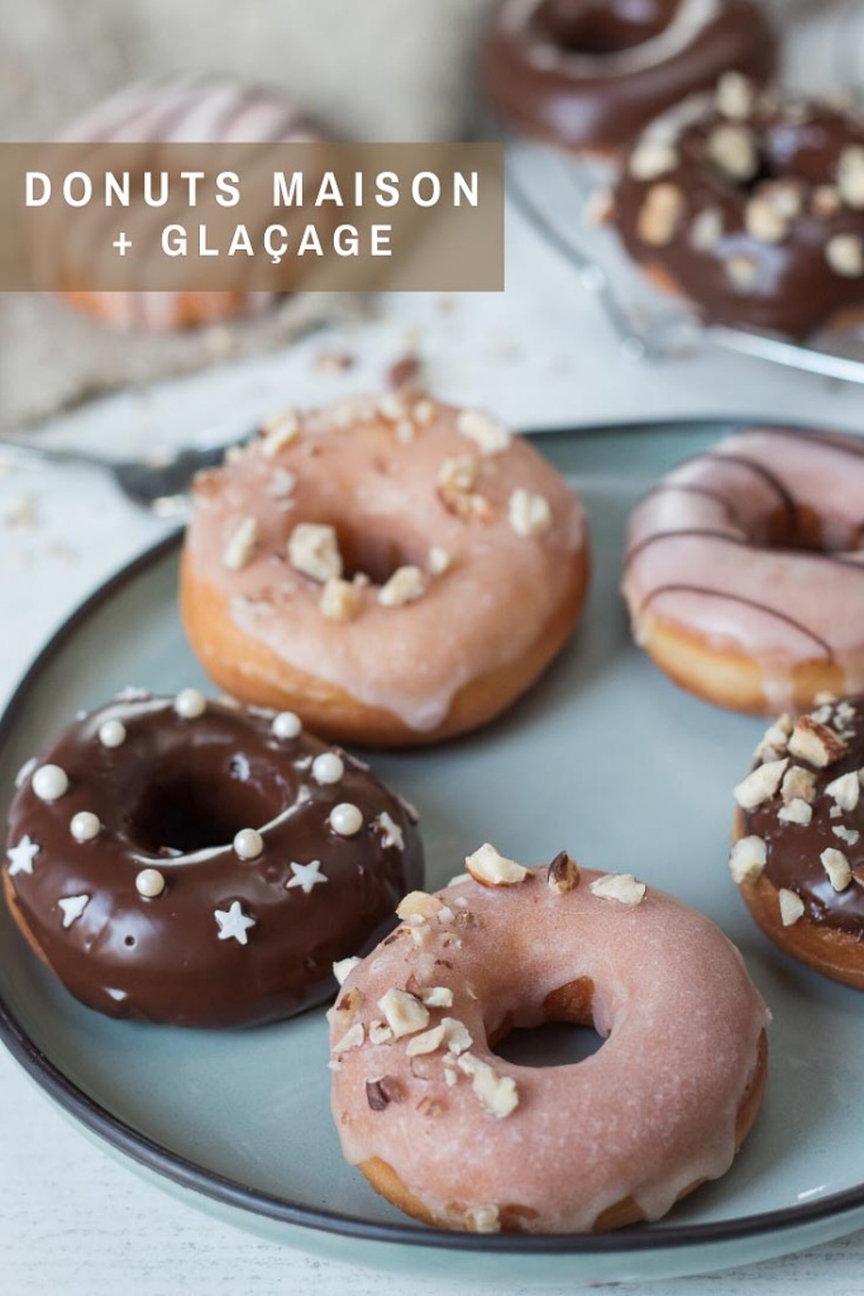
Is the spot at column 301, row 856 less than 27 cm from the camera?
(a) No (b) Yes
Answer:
a
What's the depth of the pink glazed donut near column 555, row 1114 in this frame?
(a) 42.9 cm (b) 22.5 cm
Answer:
a
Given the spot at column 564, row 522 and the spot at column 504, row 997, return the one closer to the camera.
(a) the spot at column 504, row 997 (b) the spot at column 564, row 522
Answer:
a
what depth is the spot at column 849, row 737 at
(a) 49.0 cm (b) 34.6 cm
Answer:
a
